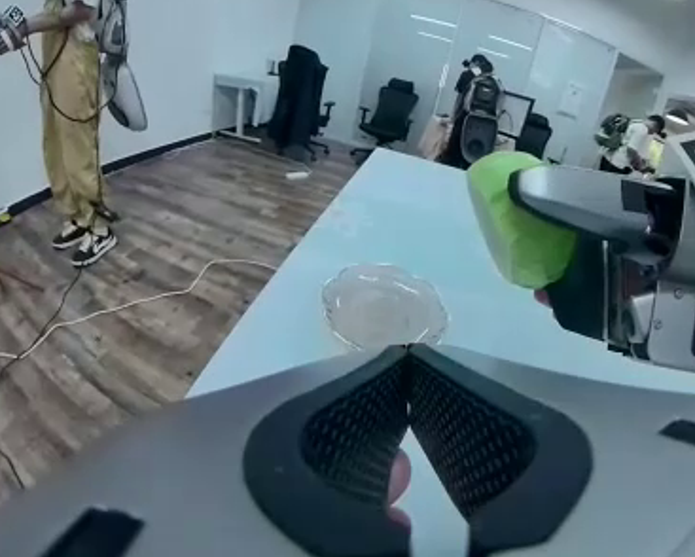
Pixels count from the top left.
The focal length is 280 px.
Who's farther from the camera here, the spot at 184,317 or the spot at 303,4? Format: JSON
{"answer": "spot at 303,4"}

Depth estimate for the spot at 387,42, please. Use m. Format: JSON
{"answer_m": 2.78}

Let me know the depth of the spot at 411,38. Use m. Format: JSON
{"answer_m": 2.67}

Camera distance of the spot at 250,4 in m? Format: JSON
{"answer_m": 2.28}

Where along the depth axis is the spot at 305,116, counting from the camera in m? Format: JSON
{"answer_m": 2.49}

From the camera, how far is the spot at 485,4 in m? Format: JSON
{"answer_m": 2.16}

